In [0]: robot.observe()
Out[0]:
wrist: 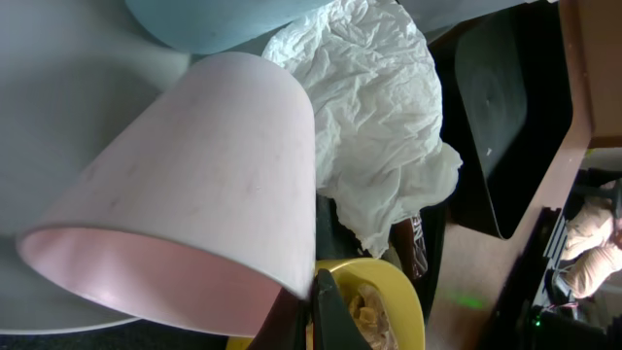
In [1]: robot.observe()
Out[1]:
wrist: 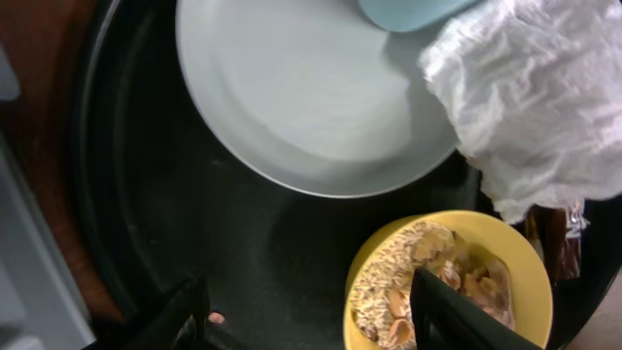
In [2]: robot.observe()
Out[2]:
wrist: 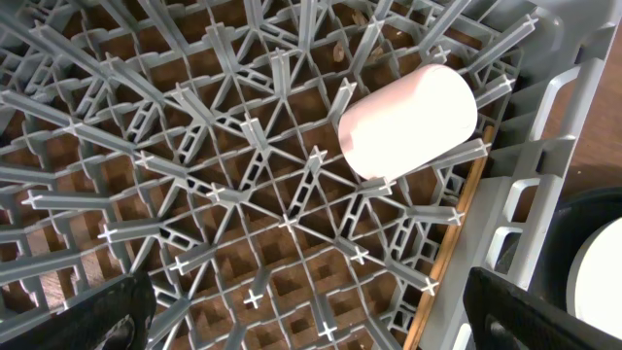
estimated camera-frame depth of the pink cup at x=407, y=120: 20.9 cm.
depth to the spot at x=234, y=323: 27.6 cm.
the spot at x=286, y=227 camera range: 29.5 cm.
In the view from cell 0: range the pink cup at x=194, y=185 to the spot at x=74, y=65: 9.4 cm.
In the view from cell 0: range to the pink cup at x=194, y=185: 7.6 cm.
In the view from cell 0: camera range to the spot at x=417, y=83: 17.0 cm.
